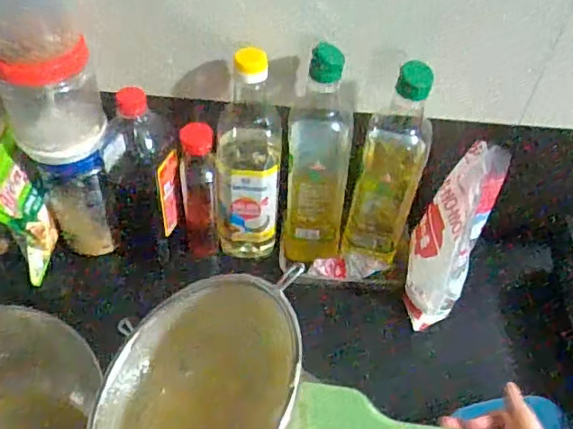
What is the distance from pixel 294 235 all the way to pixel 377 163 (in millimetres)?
144

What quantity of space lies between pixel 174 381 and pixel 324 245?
32.0cm

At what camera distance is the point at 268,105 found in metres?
0.634

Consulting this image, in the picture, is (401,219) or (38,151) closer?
(38,151)

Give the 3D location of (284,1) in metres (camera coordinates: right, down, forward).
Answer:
(-0.002, -0.231, 0.607)

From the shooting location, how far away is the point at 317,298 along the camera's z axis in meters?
0.714

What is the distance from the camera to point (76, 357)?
2.358 ft

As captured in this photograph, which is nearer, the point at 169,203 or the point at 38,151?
the point at 38,151

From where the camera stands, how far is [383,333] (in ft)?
2.323

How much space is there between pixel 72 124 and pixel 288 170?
0.247 m

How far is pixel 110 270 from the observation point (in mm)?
741

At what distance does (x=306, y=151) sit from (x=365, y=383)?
29.9 centimetres

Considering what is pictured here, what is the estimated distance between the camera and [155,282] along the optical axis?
0.741m

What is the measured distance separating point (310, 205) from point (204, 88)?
187 mm

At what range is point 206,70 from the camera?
624 millimetres

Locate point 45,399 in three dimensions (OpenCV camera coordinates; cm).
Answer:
(-29.3, 22.5, 68.1)

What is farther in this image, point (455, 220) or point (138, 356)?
point (455, 220)

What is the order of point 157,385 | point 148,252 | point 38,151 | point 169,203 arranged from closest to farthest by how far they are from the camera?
point 157,385 < point 38,151 < point 169,203 < point 148,252

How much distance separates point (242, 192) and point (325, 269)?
149mm

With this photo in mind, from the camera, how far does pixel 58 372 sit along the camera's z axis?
0.697 meters

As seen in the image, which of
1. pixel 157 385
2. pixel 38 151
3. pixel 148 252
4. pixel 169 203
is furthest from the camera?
pixel 148 252

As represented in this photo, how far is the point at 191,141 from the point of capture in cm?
62.6

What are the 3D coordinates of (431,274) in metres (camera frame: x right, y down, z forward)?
(0.169, 0.070, 0.655)
